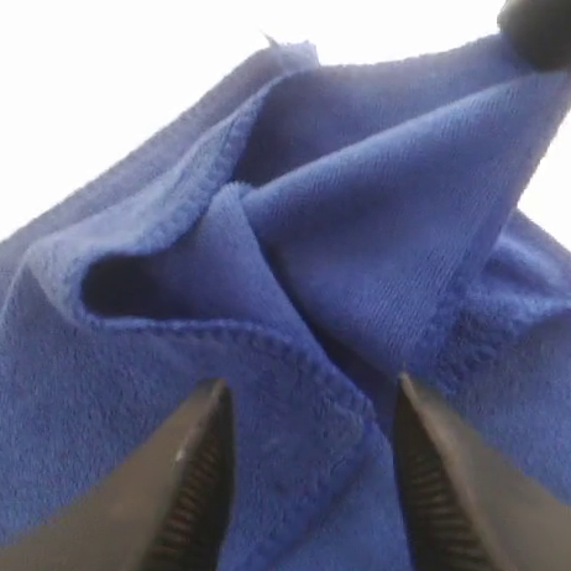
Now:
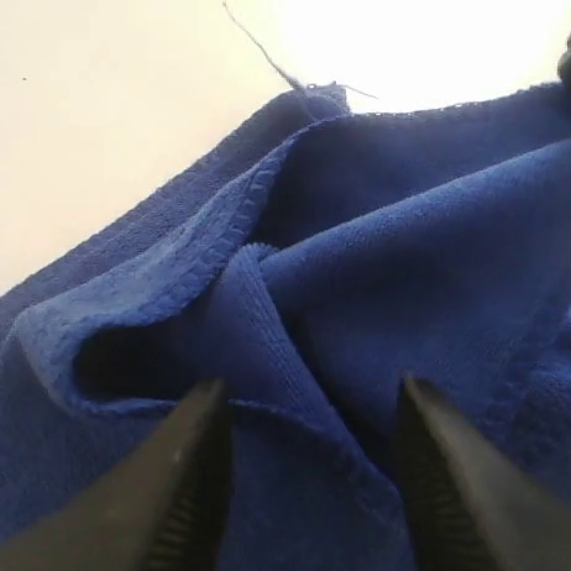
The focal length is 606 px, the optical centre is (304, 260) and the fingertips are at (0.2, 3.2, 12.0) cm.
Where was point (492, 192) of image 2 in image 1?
[439, 131]
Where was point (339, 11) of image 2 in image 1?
out of view
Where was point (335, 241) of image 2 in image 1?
[305, 179]
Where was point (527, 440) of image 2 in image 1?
[468, 348]
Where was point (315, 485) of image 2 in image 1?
[290, 385]
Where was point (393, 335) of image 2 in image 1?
[356, 259]
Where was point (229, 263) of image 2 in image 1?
[213, 201]
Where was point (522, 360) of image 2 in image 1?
[462, 275]
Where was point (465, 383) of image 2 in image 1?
[414, 298]
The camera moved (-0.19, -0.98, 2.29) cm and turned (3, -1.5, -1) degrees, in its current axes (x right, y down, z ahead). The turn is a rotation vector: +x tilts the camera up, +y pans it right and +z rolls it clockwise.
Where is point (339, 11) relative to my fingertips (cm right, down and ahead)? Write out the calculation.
Match in image 1: out of view, so can't triangulate
Depth ≈ 26.6 cm
Right of the camera = (x − centre x) × depth ÷ focal length = (339 − 304) × 26.6 ÷ 606 = 1.5 cm
Down from the camera = (y − centre y) × depth ÷ focal length = (11 − 260) × 26.6 ÷ 606 = -10.9 cm
Offset = (right, down, depth) − fingertips = (1.5, -10.9, 26.6) − (0.2, 3.2, 12.0) = (1.3, -14.1, 14.6) cm
Between the fingers? no
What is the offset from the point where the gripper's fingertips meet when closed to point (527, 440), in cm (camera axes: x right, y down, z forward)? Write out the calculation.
Match in image 1: (468, 348)
Lens distortion: small
Without the rotation = (468, 348) rotated by (-3, 1.5, 1) degrees = (485, 385)
Shift in y = 385 − 440 = -55 px
Pixels from centre = 385 − 260 = 125 px
Depth = (focal length × move down − pixels from centre × move ahead) ÷ shift = (606 × (-0.98) − 125 × 2.29) ÷ (-55) = (-593.88 − 286.25) ÷ (-55) = -880.13 ÷ (-55) = 16.0 cm
Right of the camera = (x − centre x) × depth ÷ focal length = (527 − 304) × 16.0 ÷ 606 = 5.9 cm
Down from the camera = (y − centre y) × depth ÷ focal length = (440 − 260) × 16.0 ÷ 606 = 4.8 cm
Offset = (right, down, depth) − fingertips = (5.9, 4.8, 16.0) − (0.2, 3.2, 12.0) = (5.7, 1.6, 4.0) cm
Between the fingers? no
